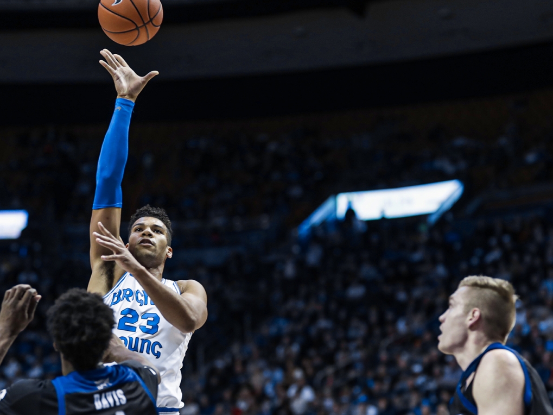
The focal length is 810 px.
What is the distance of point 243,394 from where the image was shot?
16034 mm

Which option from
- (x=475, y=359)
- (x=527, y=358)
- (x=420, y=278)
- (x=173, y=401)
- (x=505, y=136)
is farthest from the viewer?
(x=505, y=136)

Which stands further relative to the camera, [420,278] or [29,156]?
[29,156]

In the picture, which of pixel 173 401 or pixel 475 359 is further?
pixel 173 401

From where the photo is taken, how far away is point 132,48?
2236 centimetres

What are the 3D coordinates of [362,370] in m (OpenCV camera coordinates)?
(1.70, 3.23, 16.20)

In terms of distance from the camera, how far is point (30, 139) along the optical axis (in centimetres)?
2490

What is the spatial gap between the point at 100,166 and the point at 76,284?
1582 centimetres

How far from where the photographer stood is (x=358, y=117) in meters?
24.7

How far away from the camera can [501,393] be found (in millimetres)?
3425

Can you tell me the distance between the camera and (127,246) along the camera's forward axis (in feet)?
16.6

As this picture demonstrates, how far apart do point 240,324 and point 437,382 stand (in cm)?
600

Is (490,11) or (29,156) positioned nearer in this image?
(490,11)

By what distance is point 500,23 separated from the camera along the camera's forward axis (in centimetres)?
2112

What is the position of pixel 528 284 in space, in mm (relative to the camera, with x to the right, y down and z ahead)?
(5159, 1582, 16742)

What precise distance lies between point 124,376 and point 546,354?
11702 millimetres

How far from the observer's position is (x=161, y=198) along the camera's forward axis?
23.2 meters

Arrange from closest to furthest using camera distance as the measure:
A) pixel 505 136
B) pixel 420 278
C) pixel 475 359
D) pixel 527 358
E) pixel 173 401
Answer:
pixel 475 359 < pixel 173 401 < pixel 527 358 < pixel 420 278 < pixel 505 136

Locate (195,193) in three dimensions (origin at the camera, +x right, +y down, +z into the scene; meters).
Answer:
(-2.35, -0.42, 23.50)

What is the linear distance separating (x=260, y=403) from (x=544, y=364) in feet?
17.7

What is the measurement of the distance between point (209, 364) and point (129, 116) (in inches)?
543

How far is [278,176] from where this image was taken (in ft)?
76.7

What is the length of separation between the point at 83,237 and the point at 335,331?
26.7 feet
